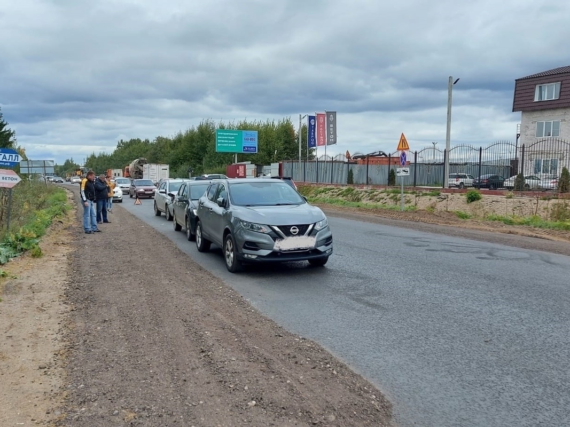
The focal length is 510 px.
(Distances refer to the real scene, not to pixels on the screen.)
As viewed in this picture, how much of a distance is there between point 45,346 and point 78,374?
1.02 meters

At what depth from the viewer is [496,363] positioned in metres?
4.61

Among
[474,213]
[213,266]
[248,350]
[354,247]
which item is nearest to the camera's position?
[248,350]

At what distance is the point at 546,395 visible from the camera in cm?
396

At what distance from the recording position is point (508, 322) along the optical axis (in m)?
5.82

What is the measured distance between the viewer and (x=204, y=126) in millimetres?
72532

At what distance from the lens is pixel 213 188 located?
11.1 metres

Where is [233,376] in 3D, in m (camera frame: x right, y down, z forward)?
(-0.43, 1.37, 4.24)

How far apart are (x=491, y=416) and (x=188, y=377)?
237cm

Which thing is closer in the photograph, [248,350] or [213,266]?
[248,350]

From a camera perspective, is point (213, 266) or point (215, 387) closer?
point (215, 387)

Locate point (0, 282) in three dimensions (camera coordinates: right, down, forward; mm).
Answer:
(-4430, 1076, 7860)

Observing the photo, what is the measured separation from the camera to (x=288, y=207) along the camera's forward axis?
9.05 m

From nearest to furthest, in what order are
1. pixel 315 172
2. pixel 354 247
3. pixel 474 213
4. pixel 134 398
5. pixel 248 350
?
pixel 134 398
pixel 248 350
pixel 354 247
pixel 474 213
pixel 315 172

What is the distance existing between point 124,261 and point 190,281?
8.11 ft

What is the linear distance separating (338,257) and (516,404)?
6446mm

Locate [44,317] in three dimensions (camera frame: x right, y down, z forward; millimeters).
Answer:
(-2935, 1275, 6168)

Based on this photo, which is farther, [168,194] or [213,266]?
[168,194]

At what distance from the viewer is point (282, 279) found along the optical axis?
823cm

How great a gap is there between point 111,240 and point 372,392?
10499 millimetres

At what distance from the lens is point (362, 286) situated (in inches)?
300

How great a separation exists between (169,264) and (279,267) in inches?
83.0

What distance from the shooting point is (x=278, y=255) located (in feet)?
26.9
